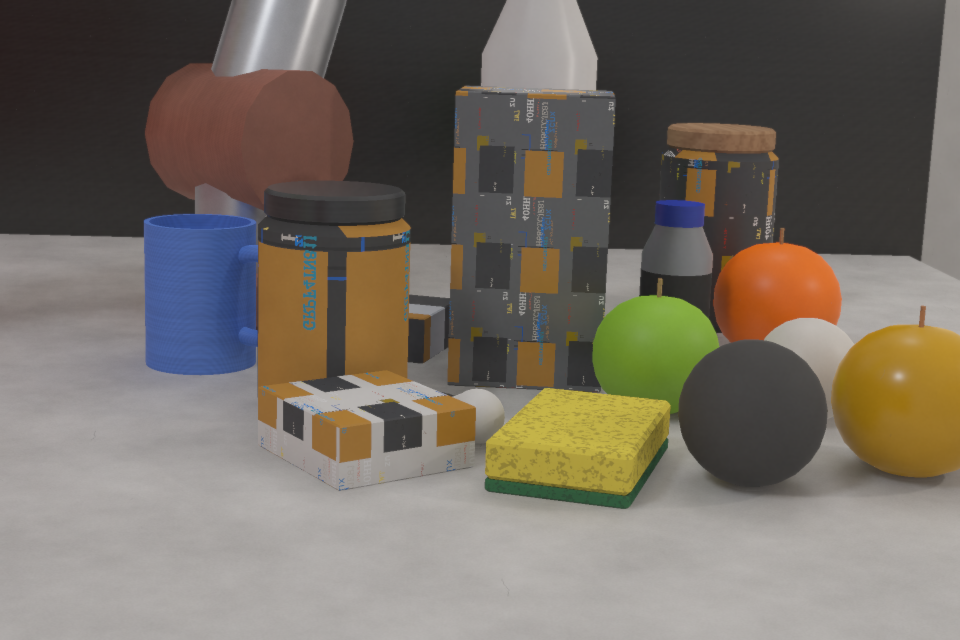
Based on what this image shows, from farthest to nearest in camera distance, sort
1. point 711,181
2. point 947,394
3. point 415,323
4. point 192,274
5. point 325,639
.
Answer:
point 711,181
point 415,323
point 192,274
point 947,394
point 325,639

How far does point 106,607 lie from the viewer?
0.53 metres

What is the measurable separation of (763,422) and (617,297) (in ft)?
1.62

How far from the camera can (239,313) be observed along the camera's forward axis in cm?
86.6

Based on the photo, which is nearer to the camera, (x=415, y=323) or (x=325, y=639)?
(x=325, y=639)

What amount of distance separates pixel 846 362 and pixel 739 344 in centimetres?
6.6

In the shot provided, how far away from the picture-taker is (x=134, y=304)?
1055 mm

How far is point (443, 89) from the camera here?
52.85 inches

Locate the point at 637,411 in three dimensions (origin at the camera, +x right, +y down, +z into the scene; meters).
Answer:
(0.077, 0.045, 0.718)

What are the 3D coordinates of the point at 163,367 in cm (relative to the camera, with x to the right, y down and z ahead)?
(-18.5, 2.8, 86.4)

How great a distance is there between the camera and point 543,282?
84.0cm

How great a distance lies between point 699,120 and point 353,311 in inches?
27.04

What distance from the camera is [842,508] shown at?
2.172ft

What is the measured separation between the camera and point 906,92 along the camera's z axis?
4.479 feet

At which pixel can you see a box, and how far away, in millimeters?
[529, 236], 835 millimeters

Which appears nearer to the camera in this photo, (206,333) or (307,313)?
(307,313)

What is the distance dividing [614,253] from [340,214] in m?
0.64

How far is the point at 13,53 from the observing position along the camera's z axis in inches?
51.81
